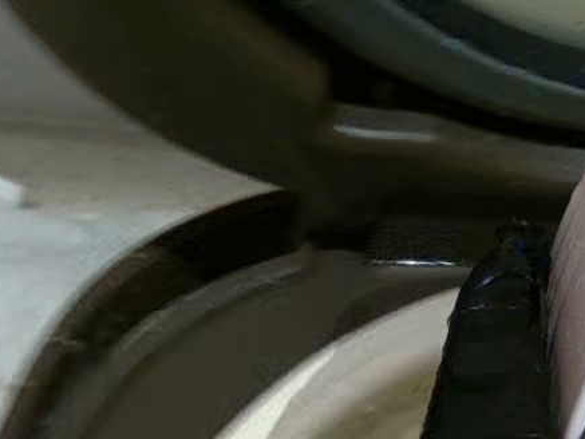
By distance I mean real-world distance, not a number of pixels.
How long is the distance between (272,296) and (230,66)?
5.2 centimetres

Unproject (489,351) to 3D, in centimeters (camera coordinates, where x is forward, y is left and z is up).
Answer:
(10.3, -2.4, -1.6)

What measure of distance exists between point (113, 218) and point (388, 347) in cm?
25.6

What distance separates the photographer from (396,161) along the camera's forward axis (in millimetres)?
184

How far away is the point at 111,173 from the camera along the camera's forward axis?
43.3 cm

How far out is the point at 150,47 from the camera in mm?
162

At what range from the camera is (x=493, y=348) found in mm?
103

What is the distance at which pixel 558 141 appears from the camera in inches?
7.48

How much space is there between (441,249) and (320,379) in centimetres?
4.8

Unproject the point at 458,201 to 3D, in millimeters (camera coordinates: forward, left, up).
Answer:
(196, -38, 4)

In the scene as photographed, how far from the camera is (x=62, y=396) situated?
0.579 ft

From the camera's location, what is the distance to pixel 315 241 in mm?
205

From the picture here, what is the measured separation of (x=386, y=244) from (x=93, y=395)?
7.1 centimetres

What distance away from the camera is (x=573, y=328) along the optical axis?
0.330 ft

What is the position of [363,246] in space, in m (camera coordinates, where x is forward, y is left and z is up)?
(0.203, -0.017, -0.006)

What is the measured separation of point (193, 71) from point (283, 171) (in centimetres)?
3.1

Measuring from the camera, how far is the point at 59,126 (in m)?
0.445
